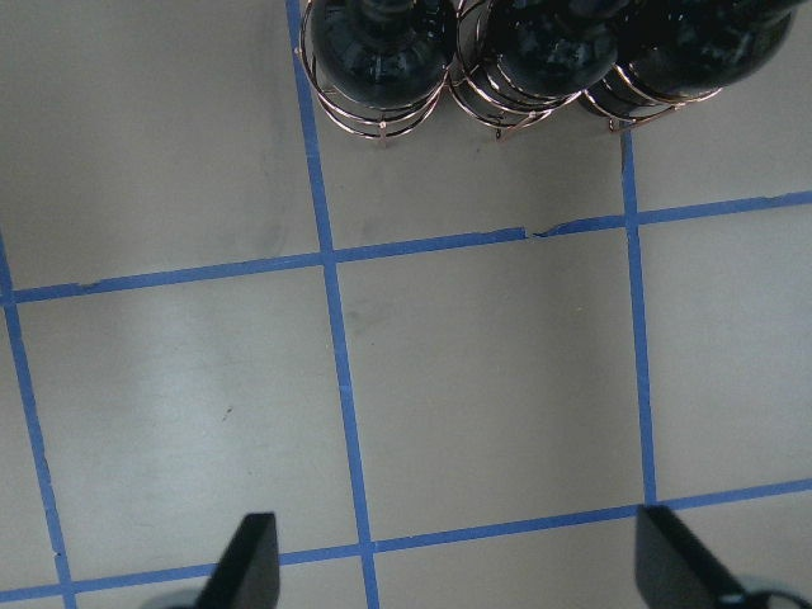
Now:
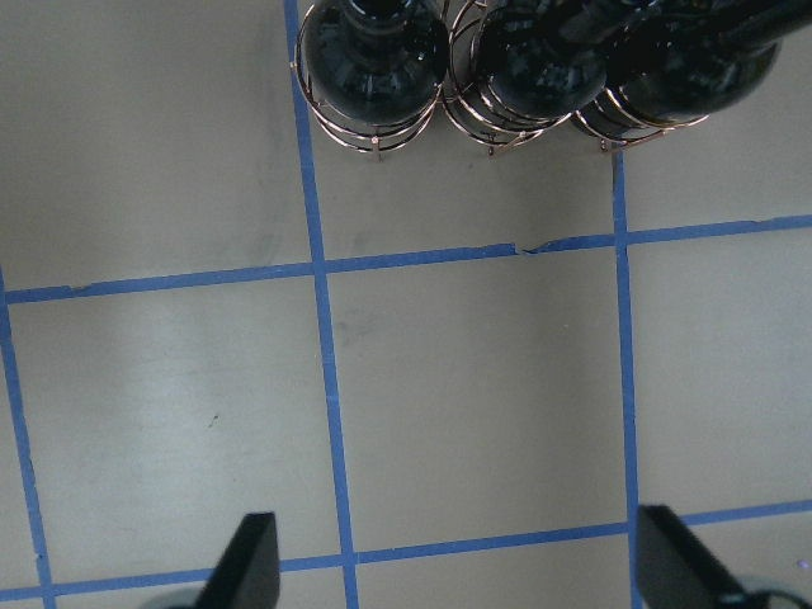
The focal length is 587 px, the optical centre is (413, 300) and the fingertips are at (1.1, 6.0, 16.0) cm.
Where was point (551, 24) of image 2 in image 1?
out of view
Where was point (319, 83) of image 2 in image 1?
[326, 67]
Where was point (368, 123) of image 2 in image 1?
[375, 107]
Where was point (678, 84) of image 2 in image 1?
[690, 58]
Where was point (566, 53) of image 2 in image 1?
[577, 28]
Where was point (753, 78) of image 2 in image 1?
[766, 48]
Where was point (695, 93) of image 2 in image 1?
[708, 66]
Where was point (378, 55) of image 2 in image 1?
[387, 35]
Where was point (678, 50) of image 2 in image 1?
[690, 22]
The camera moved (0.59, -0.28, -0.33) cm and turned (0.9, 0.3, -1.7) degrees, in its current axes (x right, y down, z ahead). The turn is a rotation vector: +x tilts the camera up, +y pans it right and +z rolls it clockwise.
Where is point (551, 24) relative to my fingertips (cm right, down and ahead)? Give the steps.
In image 1: out of view, so can't triangulate
Depth ≈ 26.2 cm
Right of the camera = (x − centre x) × depth / focal length = (551 − 413) × 26.2 / 587 = 6.2 cm
Down from the camera = (y − centre y) × depth / focal length = (24 − 300) × 26.2 / 587 = -12.3 cm
From the fingertips = (right, down, depth) − fingertips = (6.2, -12.3, 26.2) − (1.1, 6.0, 16.0) = (5.1, -18.3, 10.2) cm
Between the fingers? no
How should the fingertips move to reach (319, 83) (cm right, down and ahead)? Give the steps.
In image 1: (326, 67)
Lens distortion: small, but there's too little parallax to triangulate reliably
Depth ≈ 29.1 cm
Right of the camera = (x − centre x) × depth / focal length = (319 − 413) × 29.1 / 587 = -4.7 cm
Down from the camera = (y − centre y) × depth / focal length = (83 − 300) × 29.1 / 587 = -10.8 cm
From the fingertips = (right, down, depth) − fingertips = (-4.7, -10.8, 29.1) − (1.1, 6.0, 16.0) = (-5.8, -16.8, 13.1) cm
Between the fingers? no
